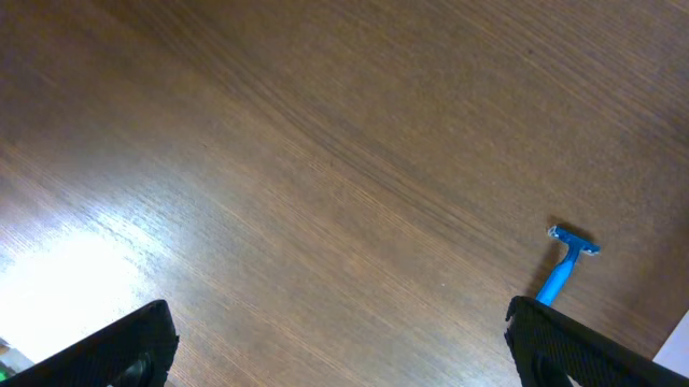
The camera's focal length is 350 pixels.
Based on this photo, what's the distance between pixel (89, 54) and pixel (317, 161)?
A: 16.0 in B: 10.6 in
B

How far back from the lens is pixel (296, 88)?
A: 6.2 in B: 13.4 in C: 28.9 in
B

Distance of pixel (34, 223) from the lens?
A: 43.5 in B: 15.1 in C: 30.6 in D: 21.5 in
B

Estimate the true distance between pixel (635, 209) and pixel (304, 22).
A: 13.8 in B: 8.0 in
A

